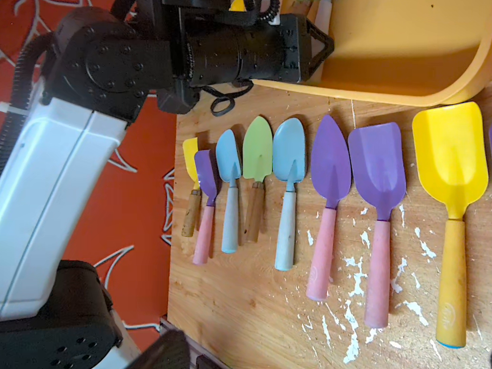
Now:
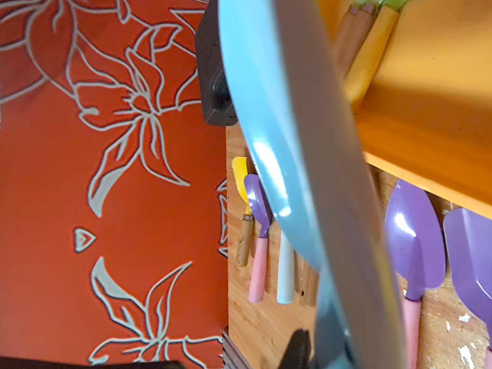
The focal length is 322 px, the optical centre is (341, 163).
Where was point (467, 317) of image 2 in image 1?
[365, 209]
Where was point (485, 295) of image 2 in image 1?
[374, 187]
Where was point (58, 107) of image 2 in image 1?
[11, 83]
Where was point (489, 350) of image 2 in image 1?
[377, 221]
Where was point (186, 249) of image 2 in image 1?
[129, 233]
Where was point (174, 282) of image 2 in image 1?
[114, 263]
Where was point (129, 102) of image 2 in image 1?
hidden
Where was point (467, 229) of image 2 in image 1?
[364, 143]
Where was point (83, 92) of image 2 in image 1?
hidden
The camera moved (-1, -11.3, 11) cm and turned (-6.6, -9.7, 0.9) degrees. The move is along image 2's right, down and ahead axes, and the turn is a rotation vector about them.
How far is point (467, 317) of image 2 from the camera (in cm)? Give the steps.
In image 1: (365, 209)
Lens distortion: small, but non-square pixels can throw off triangulation
Estimated depth ≈ 26.9 cm
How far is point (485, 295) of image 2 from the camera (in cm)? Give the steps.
In image 1: (374, 187)
Lens distortion: small, but non-square pixels can throw off triangulation
Estimated depth ≈ 25.1 cm
